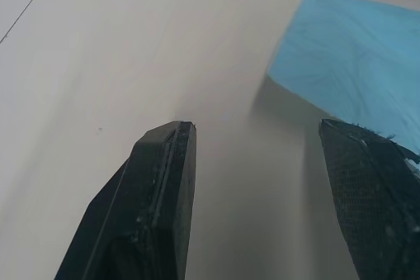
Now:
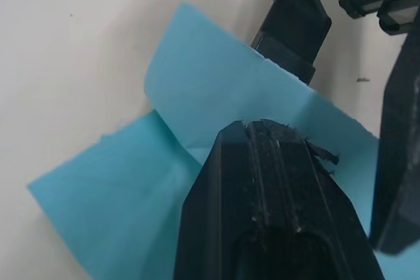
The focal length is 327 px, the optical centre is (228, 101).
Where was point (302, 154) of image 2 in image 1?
on the gripper
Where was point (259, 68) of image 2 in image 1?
moved
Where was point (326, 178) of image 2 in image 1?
on the gripper
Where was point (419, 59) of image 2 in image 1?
on the gripper
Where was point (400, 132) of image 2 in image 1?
on the gripper
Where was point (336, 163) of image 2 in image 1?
on the gripper
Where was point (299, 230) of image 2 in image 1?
on the gripper
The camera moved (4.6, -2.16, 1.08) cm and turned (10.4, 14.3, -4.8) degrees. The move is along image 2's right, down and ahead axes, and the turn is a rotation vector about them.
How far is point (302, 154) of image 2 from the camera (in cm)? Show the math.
Match in image 1: it moves with the camera, so can't triangulate
Estimated depth ≈ 6.9 cm
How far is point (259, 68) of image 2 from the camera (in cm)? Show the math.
Match in image 1: it moved, so can't triangulate
Estimated depth ≈ 10.0 cm
